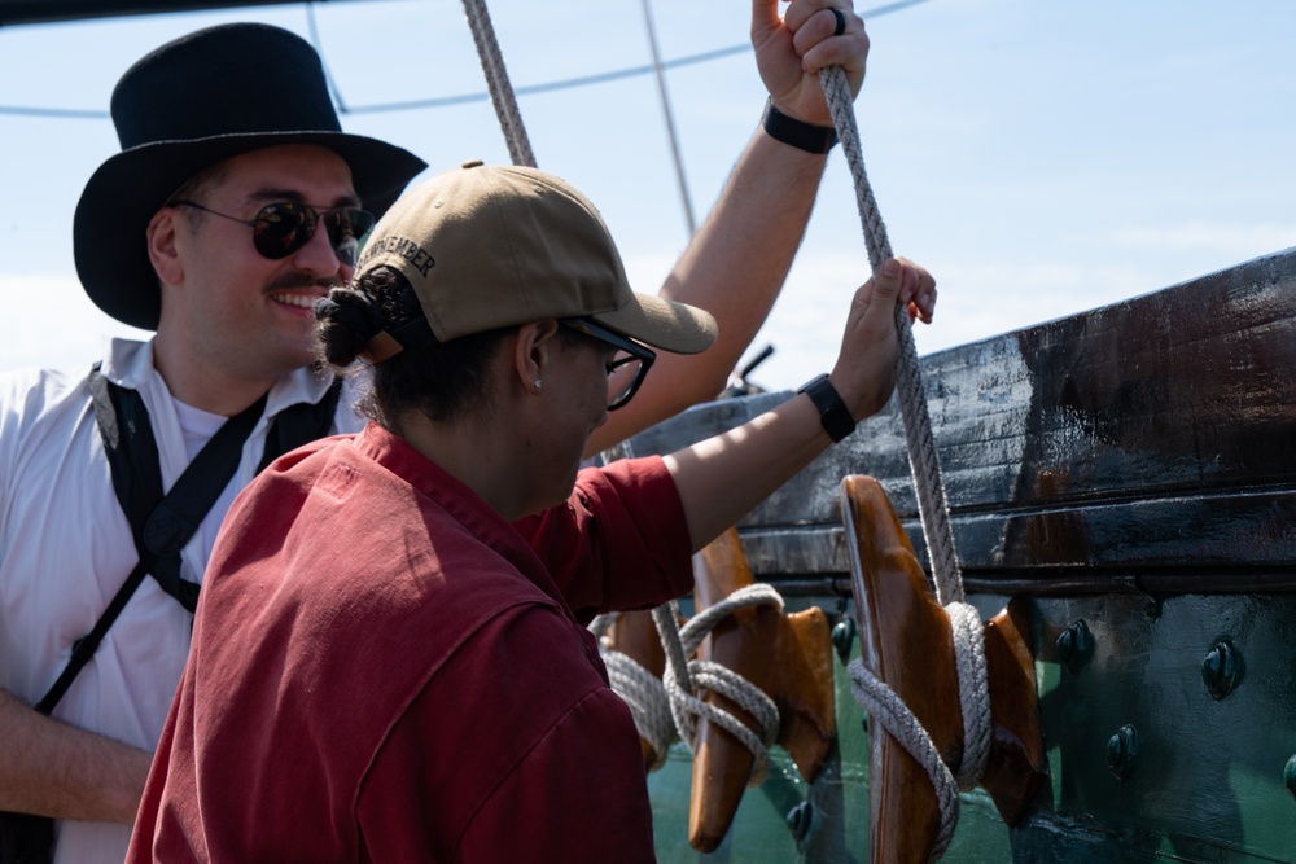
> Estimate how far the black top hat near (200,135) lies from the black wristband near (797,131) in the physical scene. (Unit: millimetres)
537 millimetres
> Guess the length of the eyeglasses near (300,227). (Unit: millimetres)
178 millimetres
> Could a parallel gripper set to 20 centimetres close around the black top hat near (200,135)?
no
